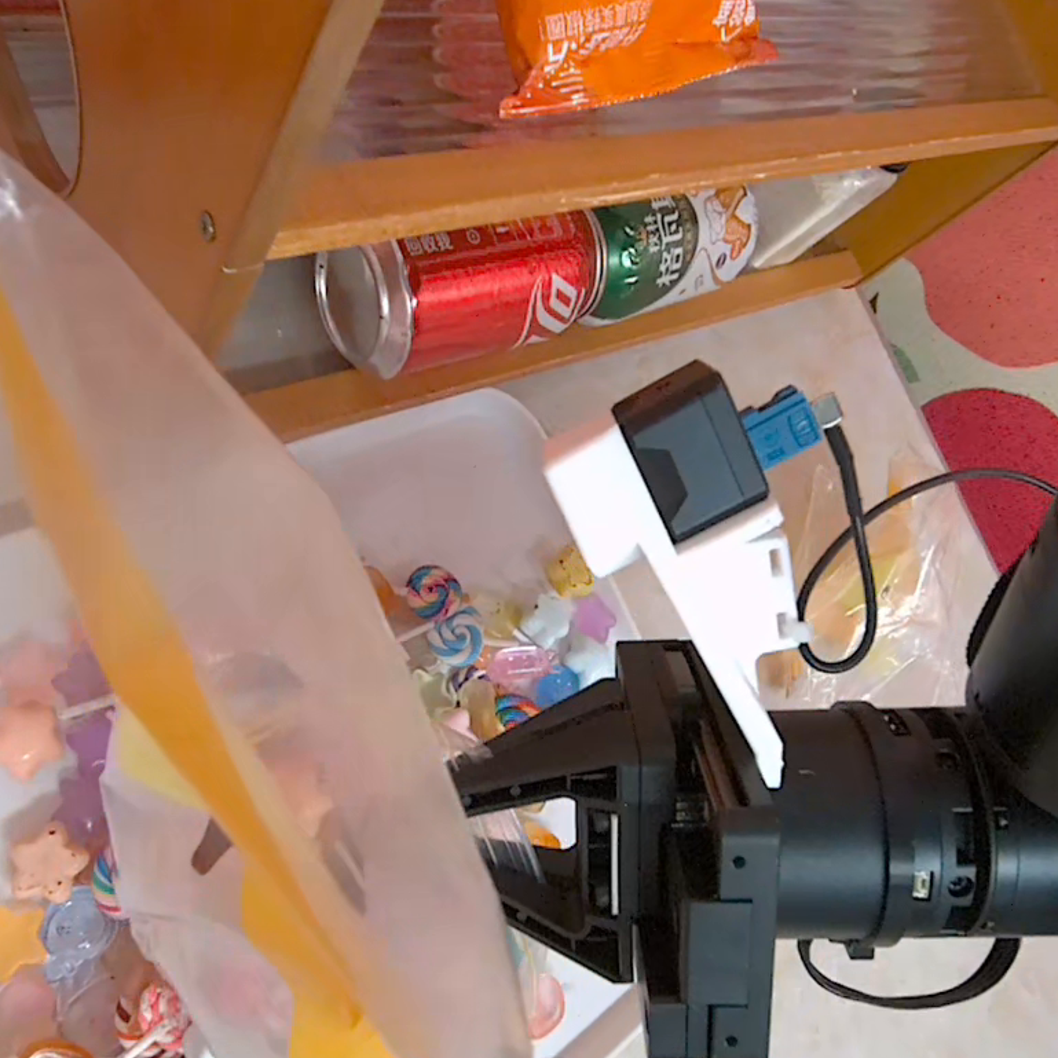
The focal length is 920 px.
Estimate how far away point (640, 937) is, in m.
0.233
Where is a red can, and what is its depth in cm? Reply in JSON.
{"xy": [449, 295], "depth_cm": 35.8}
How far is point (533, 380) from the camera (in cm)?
47.0
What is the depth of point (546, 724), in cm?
25.4
